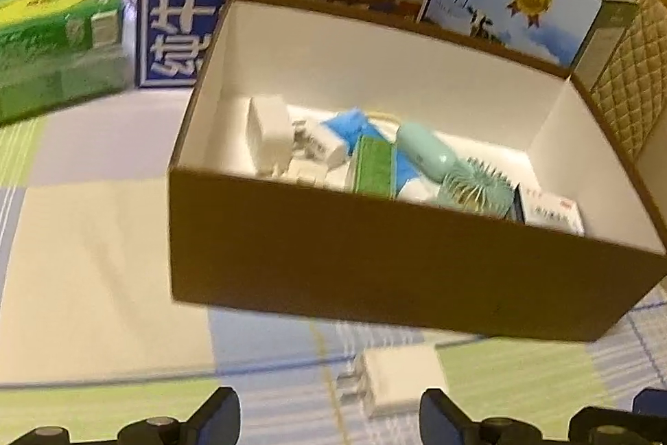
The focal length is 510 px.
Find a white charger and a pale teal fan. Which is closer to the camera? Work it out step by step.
White charger: at (402, 373), depth ≈ 31.0 cm
Pale teal fan: at (471, 180), depth ≈ 42.7 cm
Comparison: 31.0 < 42.7
Closer: white charger
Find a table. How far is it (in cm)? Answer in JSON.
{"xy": [68, 264], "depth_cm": 32.7}
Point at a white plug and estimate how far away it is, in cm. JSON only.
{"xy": [268, 132], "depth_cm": 38.6}
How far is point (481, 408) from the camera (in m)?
0.34
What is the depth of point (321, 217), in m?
0.27
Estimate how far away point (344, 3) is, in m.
0.44
